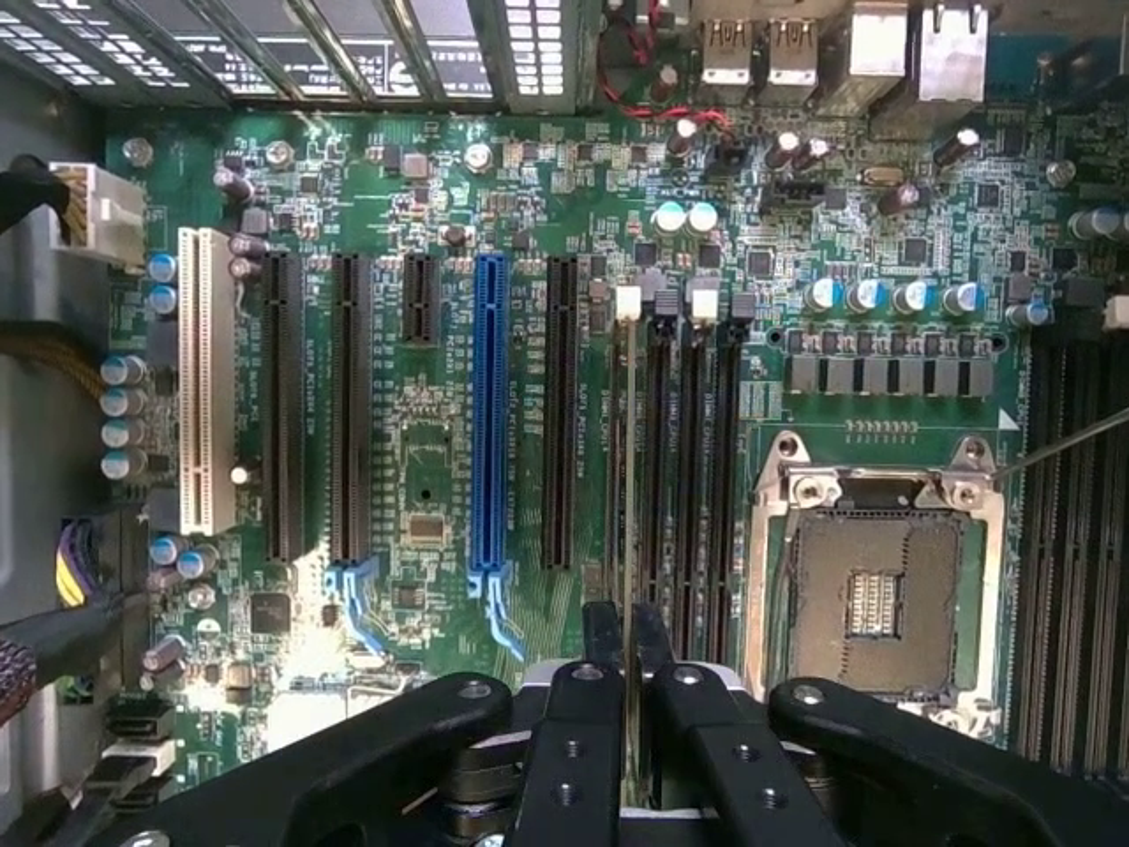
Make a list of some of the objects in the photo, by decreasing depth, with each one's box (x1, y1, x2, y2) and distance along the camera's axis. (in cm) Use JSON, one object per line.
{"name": "green motherboard", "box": [108, 109, 1087, 785], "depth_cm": 19.6}
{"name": "white power connector", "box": [49, 162, 146, 272], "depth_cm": 18.0}
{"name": "red wire", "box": [596, 0, 732, 132], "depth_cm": 17.3}

